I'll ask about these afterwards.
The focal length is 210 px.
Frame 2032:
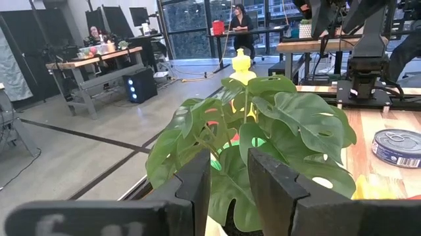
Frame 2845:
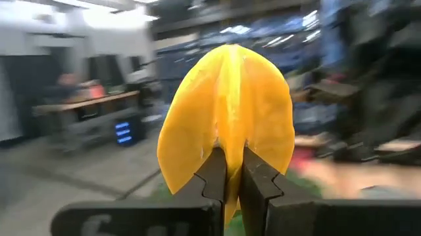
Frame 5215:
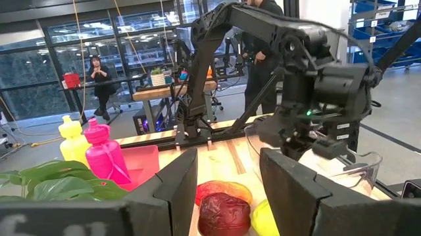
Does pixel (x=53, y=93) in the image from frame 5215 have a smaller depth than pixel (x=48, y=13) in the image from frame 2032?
Nope
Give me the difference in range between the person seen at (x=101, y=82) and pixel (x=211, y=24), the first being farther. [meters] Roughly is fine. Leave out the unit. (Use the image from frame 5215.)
3.4
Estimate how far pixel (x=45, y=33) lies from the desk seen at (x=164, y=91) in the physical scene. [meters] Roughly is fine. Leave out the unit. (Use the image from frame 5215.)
3.6
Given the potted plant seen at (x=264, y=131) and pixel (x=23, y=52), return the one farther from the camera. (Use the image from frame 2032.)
pixel (x=23, y=52)
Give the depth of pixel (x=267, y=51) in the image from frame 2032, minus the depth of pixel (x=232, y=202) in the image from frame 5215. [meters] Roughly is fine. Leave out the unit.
3.8
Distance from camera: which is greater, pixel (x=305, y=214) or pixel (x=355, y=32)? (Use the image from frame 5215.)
pixel (x=355, y=32)
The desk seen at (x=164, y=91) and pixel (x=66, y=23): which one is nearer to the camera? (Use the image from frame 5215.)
desk seen at (x=164, y=91)
